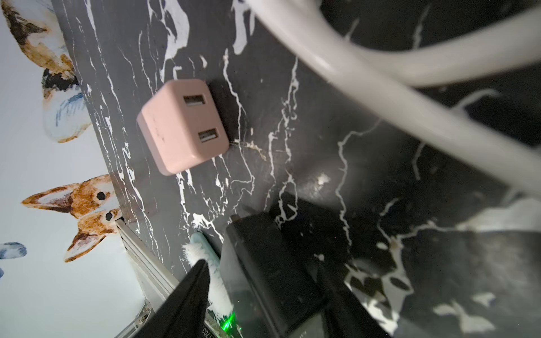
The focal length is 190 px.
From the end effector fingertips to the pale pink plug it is 8.2 cm.
